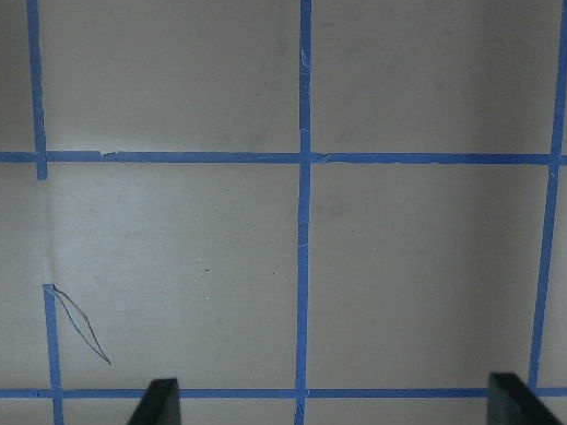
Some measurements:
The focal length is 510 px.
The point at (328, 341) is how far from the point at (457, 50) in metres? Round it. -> 0.31
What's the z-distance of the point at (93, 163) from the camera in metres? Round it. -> 0.48
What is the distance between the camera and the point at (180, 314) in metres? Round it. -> 0.51
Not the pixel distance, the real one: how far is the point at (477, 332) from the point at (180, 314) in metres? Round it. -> 0.30
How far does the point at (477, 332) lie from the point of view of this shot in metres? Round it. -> 0.51
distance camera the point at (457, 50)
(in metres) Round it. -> 0.46
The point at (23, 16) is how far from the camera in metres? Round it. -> 0.45
